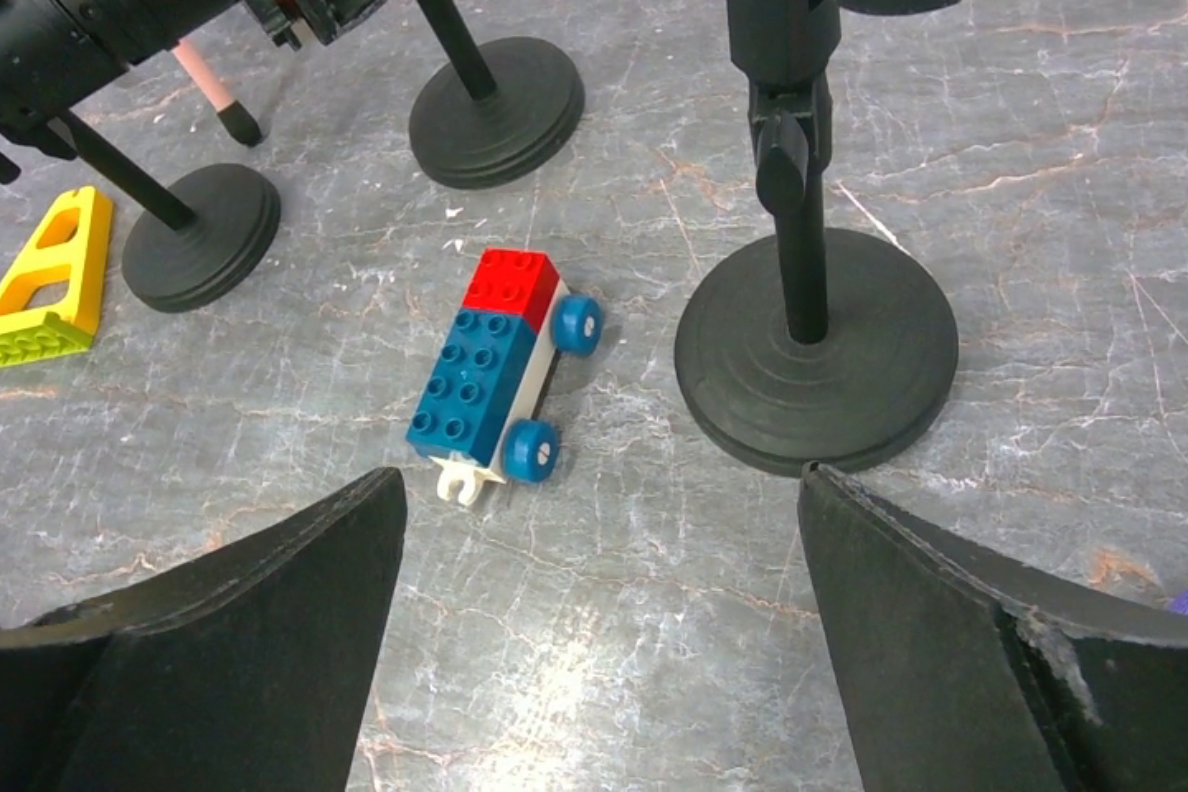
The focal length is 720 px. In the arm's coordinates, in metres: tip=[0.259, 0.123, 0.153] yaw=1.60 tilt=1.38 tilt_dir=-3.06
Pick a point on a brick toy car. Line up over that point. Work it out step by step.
Brick toy car: at (522, 320)
Going straight down, the gripper lands at: (708, 610)
Gap right in the picture ≈ -0.064 m
Gap up in the picture ≈ 0.114 m
Picture right, in the arm's axes = (cos(yaw), sin(yaw)) = (cos(1.60), sin(1.60)) = (-0.029, 1.000)
Picture up, in the arm's axes = (-sin(yaw), cos(yaw)) = (-1.000, -0.029)
Move = gap right × picture right + gap up × picture up = -0.064 × (-0.029, 1.000) + 0.114 × (-1.000, -0.029) = (-0.112, -0.067) m
Goal = tip + move = (0.259, 0.123) + (-0.112, -0.067) = (0.147, 0.056) m
Distance to move = √((-0.112)² + (-0.067)²) = 0.131 m
Lined up before the move (within 0.02 m)? 0.131 ≥ 0.02, so no
